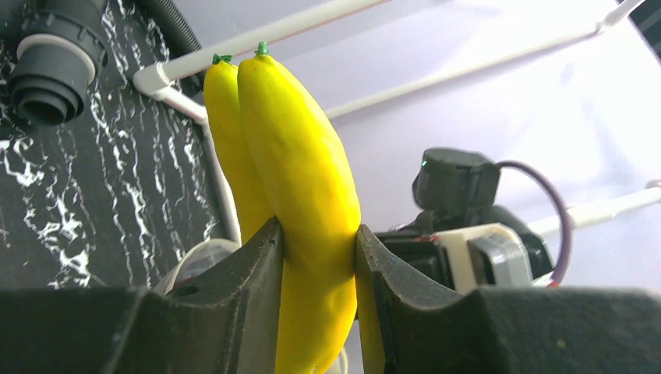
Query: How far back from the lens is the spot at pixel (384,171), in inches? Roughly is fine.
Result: About 32 in.
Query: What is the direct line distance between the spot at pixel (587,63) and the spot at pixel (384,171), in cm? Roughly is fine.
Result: Roughly 52 cm in a straight line.
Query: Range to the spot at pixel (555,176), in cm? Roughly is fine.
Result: The depth is 75 cm.
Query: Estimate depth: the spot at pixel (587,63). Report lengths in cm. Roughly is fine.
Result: It's roughly 77 cm from the lens.
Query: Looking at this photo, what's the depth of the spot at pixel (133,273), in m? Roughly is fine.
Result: Its depth is about 0.36 m.
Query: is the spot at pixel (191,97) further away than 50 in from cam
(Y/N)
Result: N
